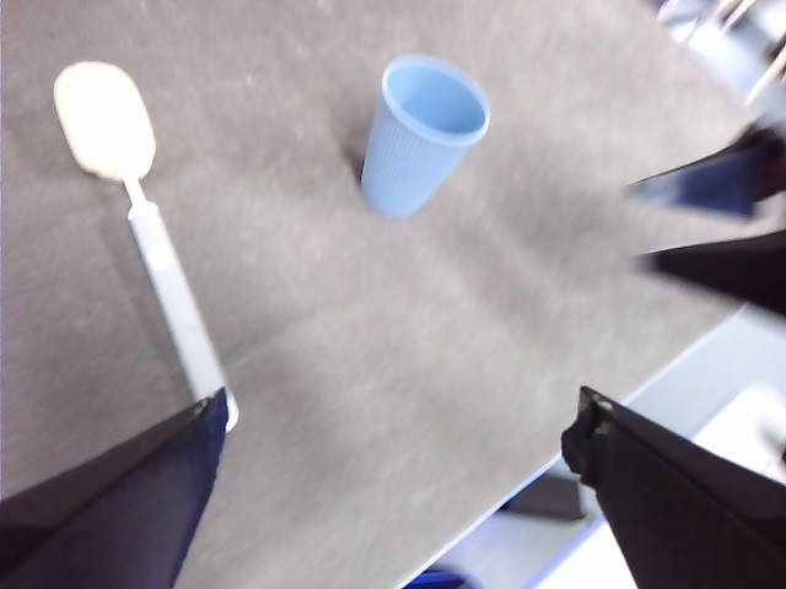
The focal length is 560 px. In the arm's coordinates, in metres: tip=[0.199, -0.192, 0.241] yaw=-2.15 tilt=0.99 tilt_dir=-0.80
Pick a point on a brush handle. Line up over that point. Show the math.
Brush handle: pixel (200, 362)
Where the gripper would land: (273, 566)
Gap right in the picture: about -0.061 m
Gap up in the picture: about 0.110 m
Picture right, in the arm's axes = (cos(yaw), sin(yaw)) = (cos(-2.15), sin(-2.15)) = (-0.547, -0.837)
Picture up, in the arm's axes = (-sin(yaw), cos(yaw)) = (0.837, -0.547)
Move = gap right * picture right + gap up * picture up = -0.061 * (-0.547, -0.837) + 0.110 * (0.837, -0.547) = (0.125, -0.009) m
New position = tip + move = (0.199, -0.192) + (0.125, -0.009) = (0.324, -0.201) m
Distance to move = sqrt(0.125^2 + (-0.009)^2) = 0.125 m
Already lined up (within 0.02 m)? 0.125 >= 0.02, so no
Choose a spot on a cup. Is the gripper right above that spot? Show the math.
Cup: pixel (432, 109)
Where the gripper would land: (273, 566)
Gap right in the picture: about 0.075 m
Gap up in the picture: about 0.324 m
Picture right, in the arm's axes = (cos(yaw), sin(yaw)) = (cos(-2.15), sin(-2.15)) = (-0.547, -0.837)
Picture up, in the arm's axes = (-sin(yaw), cos(yaw)) = (0.837, -0.547)
Move = gap right * picture right + gap up * picture up = 0.075 * (-0.547, -0.837) + 0.324 * (0.837, -0.547) = (0.230, -0.240) m
New position = tip + move = (0.199, -0.192) + (0.230, -0.240) = (0.429, -0.432) m
Distance to move = sqrt(0.230^2 + (-0.240)^2) = 0.332 m
Lined up (within 0.02 m)? 0.332 >= 0.02, so no
